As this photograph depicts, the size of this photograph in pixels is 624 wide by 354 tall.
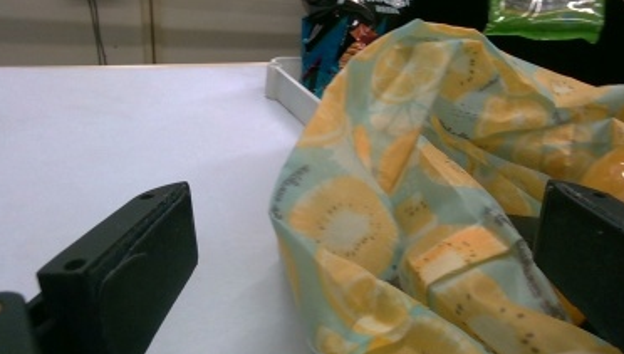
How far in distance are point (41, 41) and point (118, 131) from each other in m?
1.207

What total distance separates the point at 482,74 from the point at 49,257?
0.254 metres

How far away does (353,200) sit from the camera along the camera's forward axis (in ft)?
0.510

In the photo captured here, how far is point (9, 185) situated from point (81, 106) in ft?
0.376

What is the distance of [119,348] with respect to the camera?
0.210ft

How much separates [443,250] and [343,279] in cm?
4.0

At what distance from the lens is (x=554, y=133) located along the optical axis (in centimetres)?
21.5

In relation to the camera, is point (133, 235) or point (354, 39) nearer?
point (133, 235)

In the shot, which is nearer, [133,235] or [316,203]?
[133,235]

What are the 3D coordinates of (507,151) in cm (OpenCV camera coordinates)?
(12.2, -1.6, 22.1)

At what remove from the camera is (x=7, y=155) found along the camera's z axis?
0.826ft

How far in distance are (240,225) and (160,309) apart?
0.157 m

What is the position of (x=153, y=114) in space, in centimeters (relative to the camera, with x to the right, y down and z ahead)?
(-14.1, -5.6, 33.1)

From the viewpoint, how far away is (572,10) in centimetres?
28.8

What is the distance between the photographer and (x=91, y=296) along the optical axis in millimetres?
58

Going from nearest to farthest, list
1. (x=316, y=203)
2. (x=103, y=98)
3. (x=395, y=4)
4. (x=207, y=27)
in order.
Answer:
1. (x=316, y=203)
2. (x=103, y=98)
3. (x=395, y=4)
4. (x=207, y=27)

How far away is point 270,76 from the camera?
0.391 m

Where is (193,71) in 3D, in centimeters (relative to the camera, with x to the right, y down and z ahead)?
(-13.7, -12.3, 42.9)

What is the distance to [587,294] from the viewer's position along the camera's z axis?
0.073 meters

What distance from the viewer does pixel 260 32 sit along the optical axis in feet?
5.423

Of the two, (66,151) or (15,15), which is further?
(15,15)

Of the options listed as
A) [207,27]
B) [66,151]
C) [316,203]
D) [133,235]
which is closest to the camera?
[133,235]

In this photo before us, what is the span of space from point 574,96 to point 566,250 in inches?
7.57
